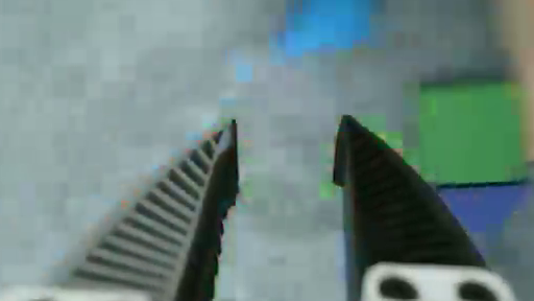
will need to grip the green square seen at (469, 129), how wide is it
Around 4 centimeters across.

